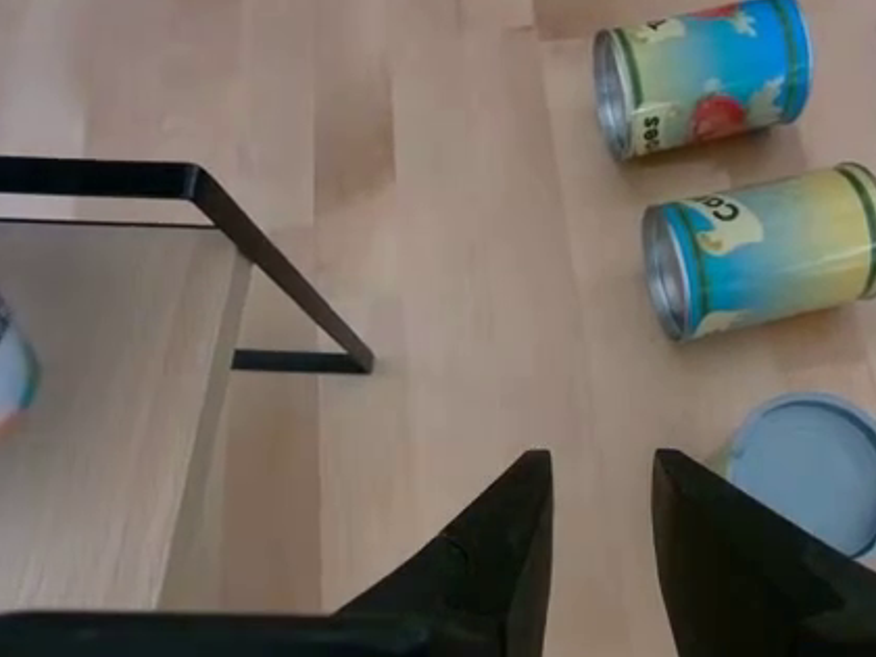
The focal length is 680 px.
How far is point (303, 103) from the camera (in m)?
0.41
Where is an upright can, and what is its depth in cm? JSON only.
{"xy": [812, 472], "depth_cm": 24.9}
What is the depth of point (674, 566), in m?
0.09
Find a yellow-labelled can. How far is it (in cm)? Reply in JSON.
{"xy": [768, 247], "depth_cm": 29.8}
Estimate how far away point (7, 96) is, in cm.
42.4
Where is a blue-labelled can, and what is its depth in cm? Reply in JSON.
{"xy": [701, 78], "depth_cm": 33.7}
